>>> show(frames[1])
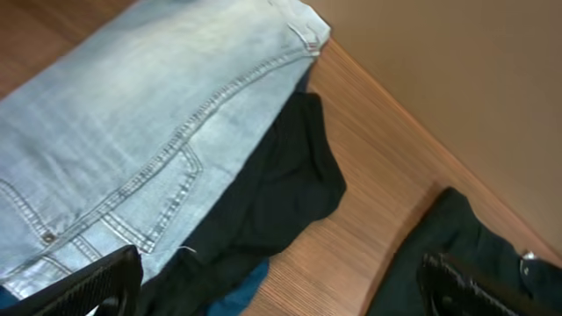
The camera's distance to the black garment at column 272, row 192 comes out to 321 mm.
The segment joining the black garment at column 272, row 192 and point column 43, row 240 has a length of 234 mm.
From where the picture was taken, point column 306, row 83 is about 436 mm away.
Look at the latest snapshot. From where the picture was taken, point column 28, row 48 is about 333 mm away.
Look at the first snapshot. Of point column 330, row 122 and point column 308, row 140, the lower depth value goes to point column 308, row 140.
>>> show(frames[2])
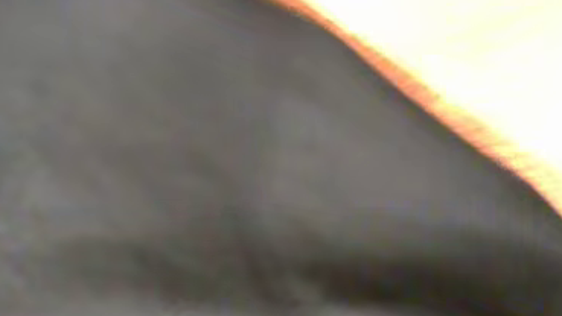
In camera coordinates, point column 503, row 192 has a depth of 131 mm.
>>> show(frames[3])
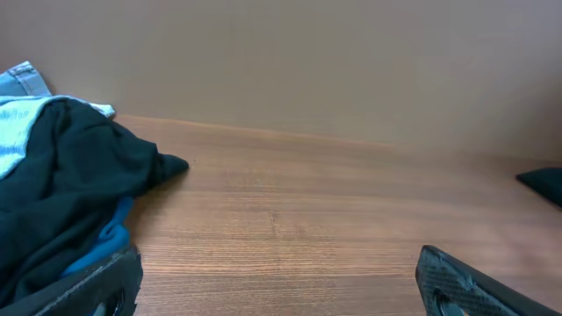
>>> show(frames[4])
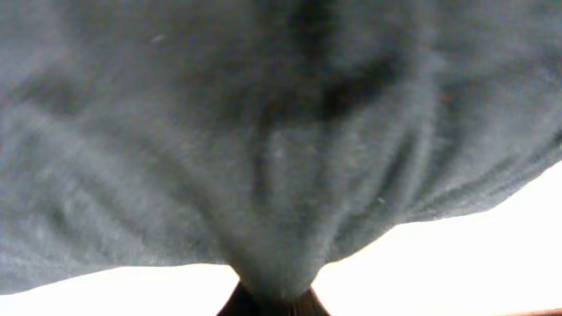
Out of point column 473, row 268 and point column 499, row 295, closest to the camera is point column 473, row 268.
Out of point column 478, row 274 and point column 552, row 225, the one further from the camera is point column 478, row 274.
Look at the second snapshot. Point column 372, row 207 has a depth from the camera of 146 mm.
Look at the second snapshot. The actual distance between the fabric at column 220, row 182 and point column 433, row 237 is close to 68 mm.
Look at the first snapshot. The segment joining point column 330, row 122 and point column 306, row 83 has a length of 72 mm.
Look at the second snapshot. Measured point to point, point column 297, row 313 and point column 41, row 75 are 129 mm apart.
